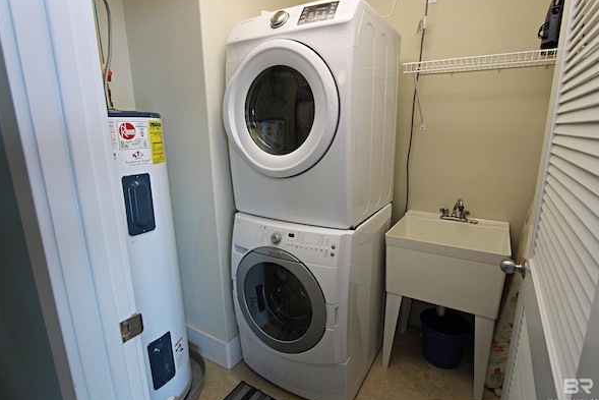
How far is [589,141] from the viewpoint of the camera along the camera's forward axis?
534 mm

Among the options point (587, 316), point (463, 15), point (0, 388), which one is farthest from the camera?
point (463, 15)

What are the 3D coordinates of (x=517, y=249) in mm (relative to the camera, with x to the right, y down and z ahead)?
(1118, 256, 1568)

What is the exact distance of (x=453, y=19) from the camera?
1.60m

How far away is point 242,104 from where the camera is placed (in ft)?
4.50

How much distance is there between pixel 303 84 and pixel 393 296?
114 cm

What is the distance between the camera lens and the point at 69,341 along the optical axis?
1.78ft

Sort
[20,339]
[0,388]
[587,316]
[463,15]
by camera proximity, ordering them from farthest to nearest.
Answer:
[463,15] > [0,388] > [20,339] > [587,316]

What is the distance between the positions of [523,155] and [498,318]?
83cm

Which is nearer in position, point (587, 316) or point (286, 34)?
point (587, 316)

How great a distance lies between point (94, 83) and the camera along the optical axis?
531 mm

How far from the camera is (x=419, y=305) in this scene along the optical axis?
1.99 metres

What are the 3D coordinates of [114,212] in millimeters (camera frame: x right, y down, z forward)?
(-338, 23, 576)

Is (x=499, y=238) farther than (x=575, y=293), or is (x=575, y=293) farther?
(x=499, y=238)

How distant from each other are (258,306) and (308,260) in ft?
1.50

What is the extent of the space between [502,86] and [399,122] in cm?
53

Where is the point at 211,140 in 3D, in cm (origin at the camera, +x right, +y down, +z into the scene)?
(-41, -27, 147)

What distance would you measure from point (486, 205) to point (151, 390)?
190cm

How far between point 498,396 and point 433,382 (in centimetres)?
30

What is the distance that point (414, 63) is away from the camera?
1565 millimetres

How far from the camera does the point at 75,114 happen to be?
0.51 m

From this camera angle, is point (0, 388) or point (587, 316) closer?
point (587, 316)

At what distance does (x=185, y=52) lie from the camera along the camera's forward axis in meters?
1.43
